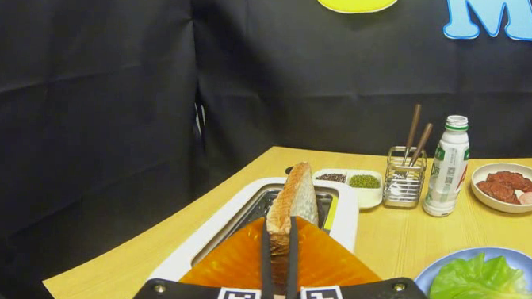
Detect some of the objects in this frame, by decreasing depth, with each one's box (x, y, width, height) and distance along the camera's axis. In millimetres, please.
white rectangular dish: [313, 169, 71, 40], 464 mm
wire utensil holder: [383, 146, 44, 63], 440 mm
white bottle: [423, 115, 46, 102], 353 mm

